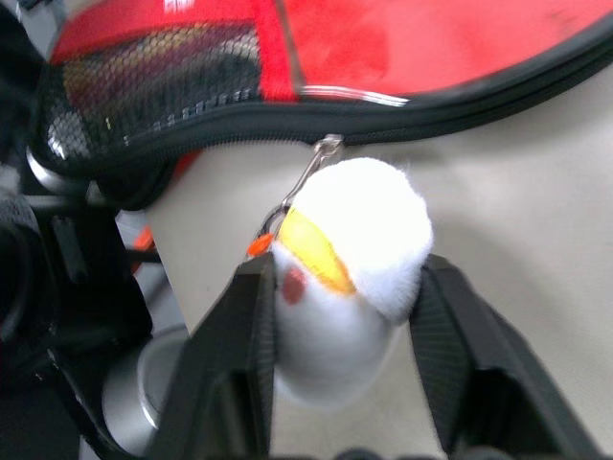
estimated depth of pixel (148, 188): 7.2 inches
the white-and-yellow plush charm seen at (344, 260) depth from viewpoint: 3.1 inches
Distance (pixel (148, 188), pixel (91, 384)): 6.2 inches
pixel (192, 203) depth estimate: 6.9 inches
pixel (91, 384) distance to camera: 9.9 inches
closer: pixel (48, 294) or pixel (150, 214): Pixel (150, 214)
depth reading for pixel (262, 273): 3.2 inches
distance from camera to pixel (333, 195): 3.3 inches
